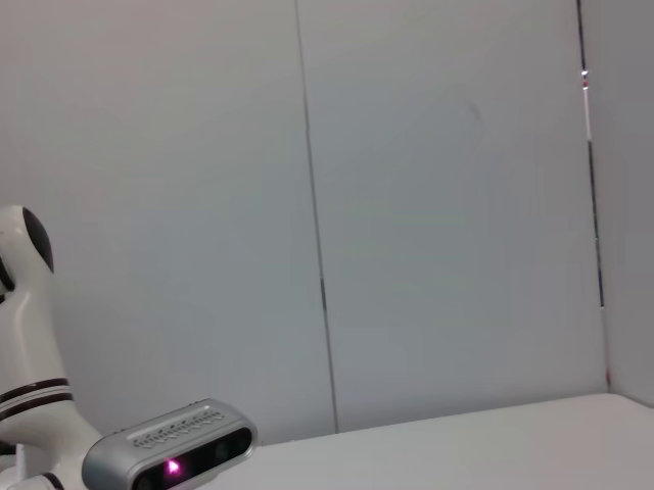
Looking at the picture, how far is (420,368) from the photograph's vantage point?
921 mm

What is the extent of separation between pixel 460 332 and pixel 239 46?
52.5 cm

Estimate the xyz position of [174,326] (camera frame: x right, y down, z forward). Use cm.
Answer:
(-23.0, 11.5, 89.5)

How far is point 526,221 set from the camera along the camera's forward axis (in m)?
0.918

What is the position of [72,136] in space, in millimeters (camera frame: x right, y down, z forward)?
(-365, -154, 870)

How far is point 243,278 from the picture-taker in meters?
0.899

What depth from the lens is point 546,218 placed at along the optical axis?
3.015 feet

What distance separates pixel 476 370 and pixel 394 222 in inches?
9.95

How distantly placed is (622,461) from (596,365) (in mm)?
252

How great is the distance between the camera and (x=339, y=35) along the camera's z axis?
2.929 feet

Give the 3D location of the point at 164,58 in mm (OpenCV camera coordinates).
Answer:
(-239, -264, 876)

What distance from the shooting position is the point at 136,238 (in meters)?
0.885

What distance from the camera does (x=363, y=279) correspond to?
91.0 centimetres

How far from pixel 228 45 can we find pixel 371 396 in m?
0.549

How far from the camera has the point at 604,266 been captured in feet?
3.008

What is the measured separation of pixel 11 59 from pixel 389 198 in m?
0.558

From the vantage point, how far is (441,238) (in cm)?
91.4

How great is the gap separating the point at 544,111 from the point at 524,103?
3.1cm
